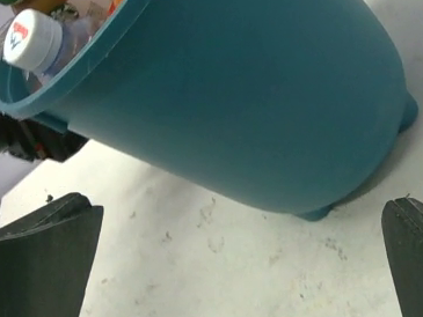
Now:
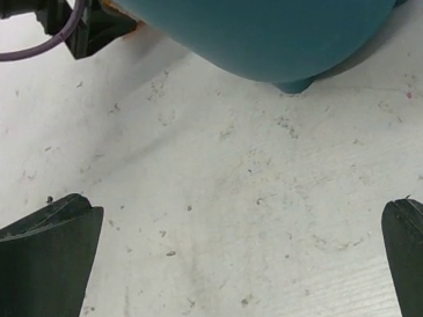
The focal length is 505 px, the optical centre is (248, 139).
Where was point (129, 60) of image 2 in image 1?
[177, 189]
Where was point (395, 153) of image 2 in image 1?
out of view
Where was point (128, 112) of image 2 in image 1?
[178, 241]
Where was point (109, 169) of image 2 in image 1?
[163, 300]
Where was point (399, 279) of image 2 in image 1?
on the gripper
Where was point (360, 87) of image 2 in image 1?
hidden
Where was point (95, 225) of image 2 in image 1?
on the gripper
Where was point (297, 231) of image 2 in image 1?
out of view
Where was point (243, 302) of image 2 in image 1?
out of view
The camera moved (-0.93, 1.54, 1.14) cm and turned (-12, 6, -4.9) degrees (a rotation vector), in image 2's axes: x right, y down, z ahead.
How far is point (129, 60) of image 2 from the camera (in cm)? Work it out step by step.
In image 1: (177, 189)
Lens distortion: small
Without the rotation = (177, 189) rotated by (12, -6, 4.9) degrees = (122, 74)
Parallax in y = 74 - 60 = 14 px
Pixels from centre = 74 - 139 = -65 px
Depth = (focal length * move down - pixels from centre * move ahead) / parallax = (505 * 1.54 - (-65) * 1.14) / 14 = (777.7 - (-74.1)) / 14 = 851.8 / 14 = 60.8 cm
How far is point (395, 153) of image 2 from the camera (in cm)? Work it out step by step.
In image 1: out of view, so can't triangulate
Depth by eye: about 37.1 cm
